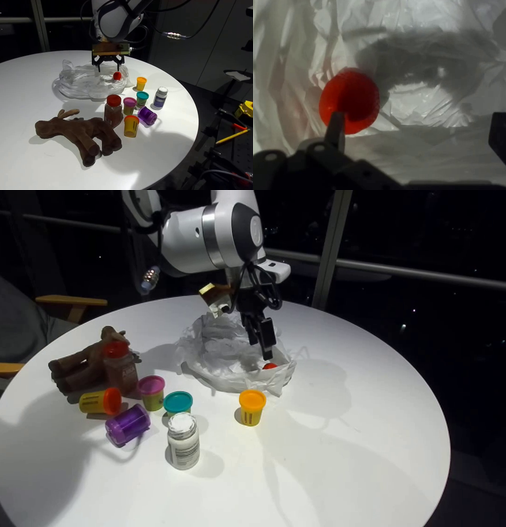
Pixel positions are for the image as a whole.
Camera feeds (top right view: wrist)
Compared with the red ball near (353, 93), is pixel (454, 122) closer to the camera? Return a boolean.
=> false
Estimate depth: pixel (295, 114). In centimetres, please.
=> about 21.4cm
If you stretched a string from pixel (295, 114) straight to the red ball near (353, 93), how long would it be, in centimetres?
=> about 6.3cm
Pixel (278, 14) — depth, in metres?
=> about 0.171m
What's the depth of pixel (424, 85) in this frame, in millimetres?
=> about 202mm
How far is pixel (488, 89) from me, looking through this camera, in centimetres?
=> about 19.8cm
